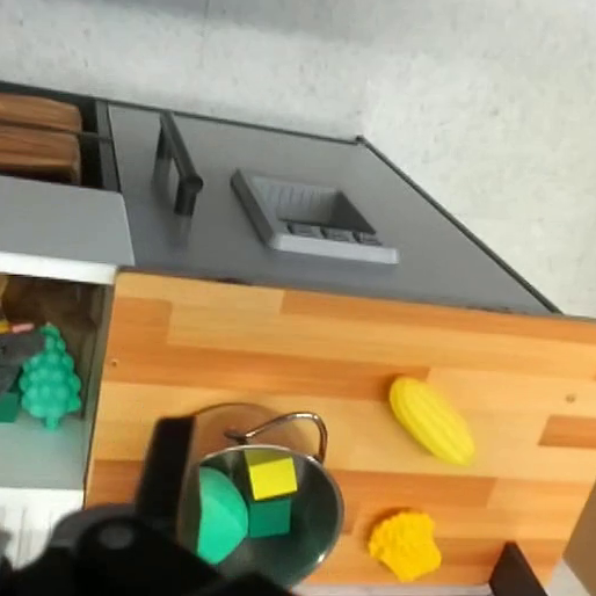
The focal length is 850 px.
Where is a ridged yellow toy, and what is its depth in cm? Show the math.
Position in the image: (433, 419)
Edges: (393, 379), (470, 463)
Size in the image = sqrt((470 - 393)^2 + (463 - 379)^2) = 114 px
Physical size: about 7.8 cm
Depth = focal length * physical size / size in the image = 850 * 7.8 / 114 = 58.2 cm
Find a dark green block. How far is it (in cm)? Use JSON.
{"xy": [270, 517], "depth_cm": 62.5}
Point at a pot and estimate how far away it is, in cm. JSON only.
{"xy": [317, 523], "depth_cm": 62.2}
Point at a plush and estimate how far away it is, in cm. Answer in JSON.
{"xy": [220, 516], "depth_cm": 59.6}
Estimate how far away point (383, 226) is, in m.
0.758
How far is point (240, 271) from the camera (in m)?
0.572
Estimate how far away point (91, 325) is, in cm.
56.4
